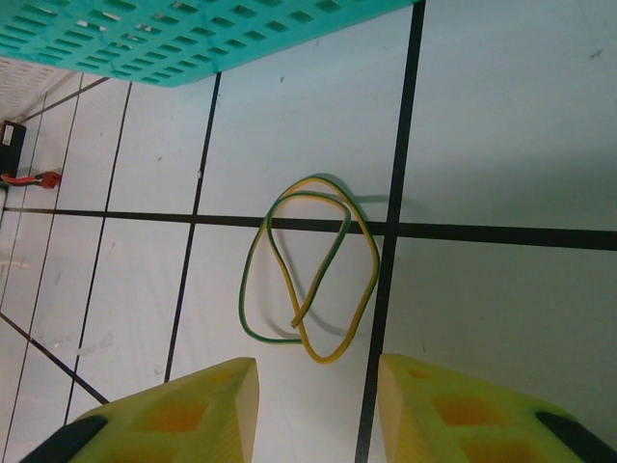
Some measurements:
If this photo were rotated 180 degrees, would the teal basket located at (159, 42) end up left of centre? No.
If you were aiming the camera, would you swing it left or right to put the white basket located at (24, 81) dead centre? Left.
To centre the teal basket located at (159, 42) in a zoomed-in view, which direction should the view window pan, left or right? Left.
